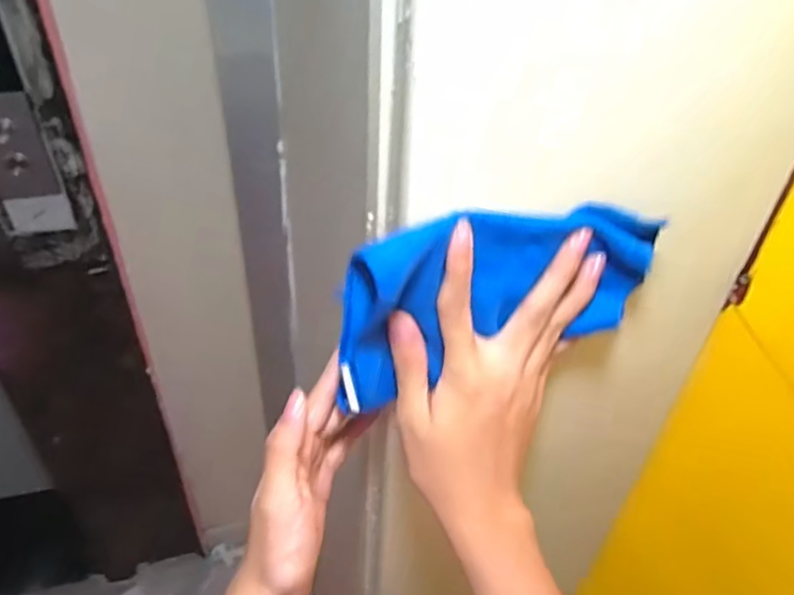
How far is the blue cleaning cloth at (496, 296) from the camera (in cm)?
34.8
